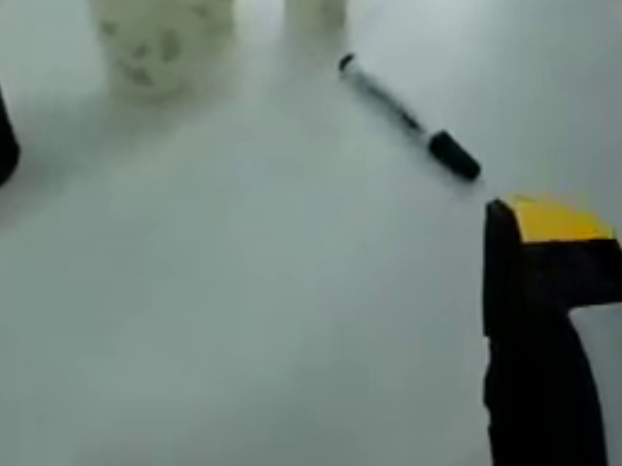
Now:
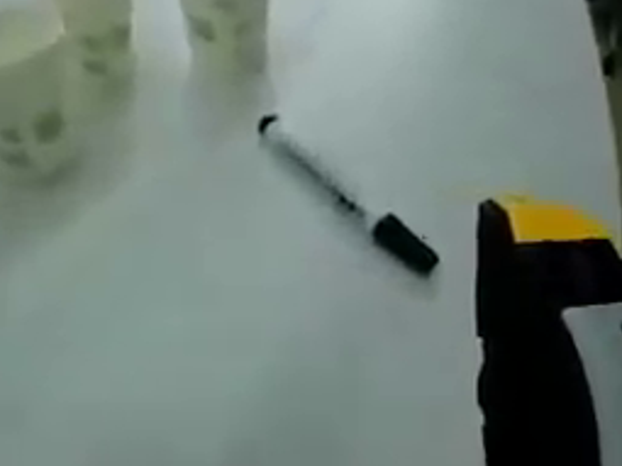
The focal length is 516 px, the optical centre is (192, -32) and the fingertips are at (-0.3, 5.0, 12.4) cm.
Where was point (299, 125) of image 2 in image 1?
[373, 64]
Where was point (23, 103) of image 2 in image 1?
[155, 24]
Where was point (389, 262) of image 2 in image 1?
[442, 171]
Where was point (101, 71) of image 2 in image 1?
[204, 16]
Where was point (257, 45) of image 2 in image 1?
[340, 4]
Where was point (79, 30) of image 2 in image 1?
out of view
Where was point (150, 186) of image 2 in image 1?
[248, 106]
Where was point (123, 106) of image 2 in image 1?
[223, 46]
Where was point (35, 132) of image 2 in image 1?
[162, 51]
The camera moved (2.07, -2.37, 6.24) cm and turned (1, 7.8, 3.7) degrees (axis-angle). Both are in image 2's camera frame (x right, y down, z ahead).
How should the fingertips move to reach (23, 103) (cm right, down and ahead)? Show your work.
Match in image 1: (155, 24)
Lens distortion: too large to triangulate
Estimated depth ≈ 24.0 cm
Right of the camera ≈ -8.4 cm
Down from the camera ≈ 6.7 cm
Offset = (right, down, depth) - fingertips = (-8.4, 6.7, 24.0) - (-0.3, 5.0, 12.4) = (-8.1, 1.7, 11.6) cm
If I closed now, would that point be between the fingertips? no
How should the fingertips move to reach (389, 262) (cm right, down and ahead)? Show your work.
Match in image 1: (442, 171)
Lens distortion: too large to triangulate
Estimated depth ≈ 18.9 cm
Right of the camera ≈ 8.7 cm
Down from the camera ≈ 13.0 cm
Offset = (right, down, depth) - fingertips = (8.7, 13.0, 18.9) - (-0.3, 5.0, 12.4) = (9.0, 8.0, 6.5) cm
If I closed now, would that point be between the fingertips? no
